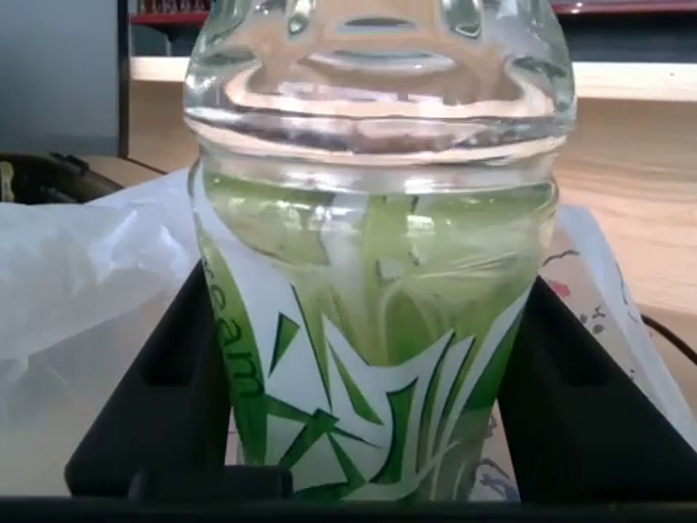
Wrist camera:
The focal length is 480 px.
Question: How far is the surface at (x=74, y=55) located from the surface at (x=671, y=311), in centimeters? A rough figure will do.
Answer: Close to 56cm.

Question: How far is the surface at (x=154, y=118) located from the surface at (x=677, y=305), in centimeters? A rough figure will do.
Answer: Close to 57cm.

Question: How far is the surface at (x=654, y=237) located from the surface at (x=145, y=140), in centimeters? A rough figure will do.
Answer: Close to 54cm.

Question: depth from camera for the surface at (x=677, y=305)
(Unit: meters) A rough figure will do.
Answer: The camera is 0.42m from the surface at (x=677, y=305).

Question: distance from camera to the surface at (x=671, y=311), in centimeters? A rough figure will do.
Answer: About 42cm from the camera.

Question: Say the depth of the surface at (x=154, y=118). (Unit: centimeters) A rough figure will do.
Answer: 56cm.

